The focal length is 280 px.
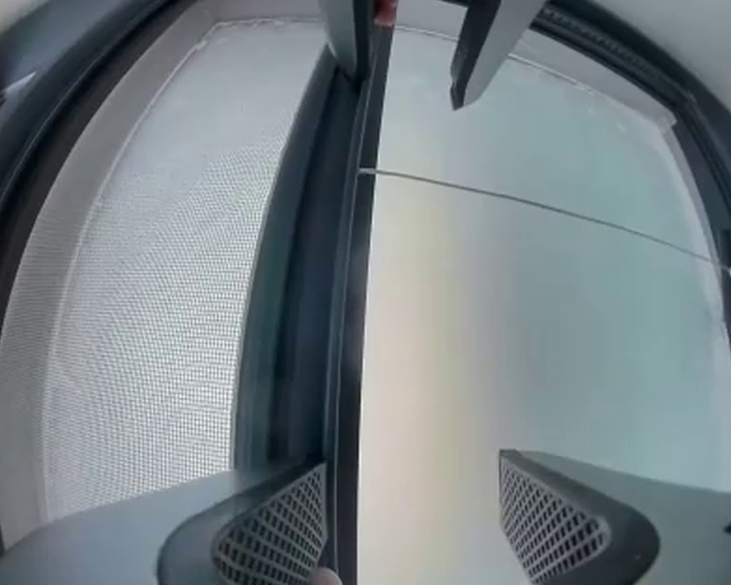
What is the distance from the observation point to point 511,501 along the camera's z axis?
0.284 feet

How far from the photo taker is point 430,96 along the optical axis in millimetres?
269

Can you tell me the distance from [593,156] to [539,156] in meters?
0.099

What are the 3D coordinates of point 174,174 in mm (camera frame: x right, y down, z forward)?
(-164, -102, 220)

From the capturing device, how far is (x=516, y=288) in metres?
0.199

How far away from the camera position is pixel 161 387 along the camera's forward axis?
163 mm

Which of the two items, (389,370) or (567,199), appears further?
(567,199)

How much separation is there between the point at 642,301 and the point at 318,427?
1.042 ft

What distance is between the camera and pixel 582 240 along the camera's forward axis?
0.729ft

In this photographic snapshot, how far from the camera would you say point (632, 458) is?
15.2cm

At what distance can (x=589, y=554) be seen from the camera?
0.145ft

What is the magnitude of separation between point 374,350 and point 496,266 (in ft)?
0.378

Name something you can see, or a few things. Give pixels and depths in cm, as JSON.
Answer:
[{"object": "dark pull bar", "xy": [352, 318], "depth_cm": 12.2}]

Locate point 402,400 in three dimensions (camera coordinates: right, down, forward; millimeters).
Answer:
(22, 68, 168)

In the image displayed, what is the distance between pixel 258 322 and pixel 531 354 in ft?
0.598

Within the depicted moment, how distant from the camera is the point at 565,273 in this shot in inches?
8.18

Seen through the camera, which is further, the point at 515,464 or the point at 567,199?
the point at 567,199
